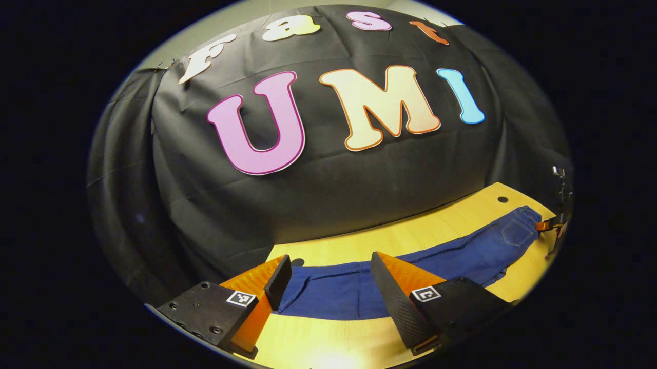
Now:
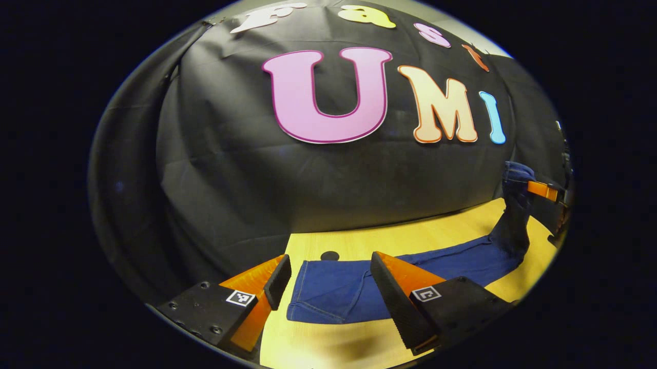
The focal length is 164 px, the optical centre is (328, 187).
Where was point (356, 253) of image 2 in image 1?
[321, 259]
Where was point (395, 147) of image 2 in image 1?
[329, 162]
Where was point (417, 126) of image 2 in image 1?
[348, 135]
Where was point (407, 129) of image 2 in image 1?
[338, 141]
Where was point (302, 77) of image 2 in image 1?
[234, 122]
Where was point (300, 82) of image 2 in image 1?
[234, 127]
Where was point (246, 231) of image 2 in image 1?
[239, 246]
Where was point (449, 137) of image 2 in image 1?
[396, 134]
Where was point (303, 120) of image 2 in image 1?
[246, 158]
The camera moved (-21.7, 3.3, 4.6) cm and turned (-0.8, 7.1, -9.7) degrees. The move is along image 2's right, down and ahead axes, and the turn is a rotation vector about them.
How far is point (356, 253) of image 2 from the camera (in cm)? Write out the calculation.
Match in image 1: (321, 259)
Lens distortion: too large to triangulate
Depth by eye ≈ 43.7 cm
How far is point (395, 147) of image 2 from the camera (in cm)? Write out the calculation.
Match in image 1: (329, 162)
Lens distortion: too large to triangulate
Depth by eye ≈ 40.2 cm
